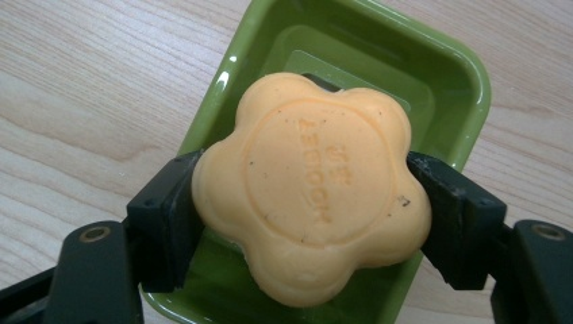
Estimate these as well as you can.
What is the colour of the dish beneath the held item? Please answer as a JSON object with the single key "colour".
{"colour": "green"}

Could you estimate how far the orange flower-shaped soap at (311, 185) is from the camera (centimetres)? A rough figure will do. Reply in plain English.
The depth is 7 cm.

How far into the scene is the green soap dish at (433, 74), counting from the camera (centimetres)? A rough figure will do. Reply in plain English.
Depth: 11 cm.

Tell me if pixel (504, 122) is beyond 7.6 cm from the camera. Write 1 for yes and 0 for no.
1

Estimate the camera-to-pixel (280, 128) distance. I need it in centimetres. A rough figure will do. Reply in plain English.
Depth: 7 cm.

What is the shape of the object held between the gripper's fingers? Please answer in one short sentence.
It is shaped like a flower with five rounded lobes.

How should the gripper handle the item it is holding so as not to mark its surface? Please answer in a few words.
Grip gently, with light, even pressure.

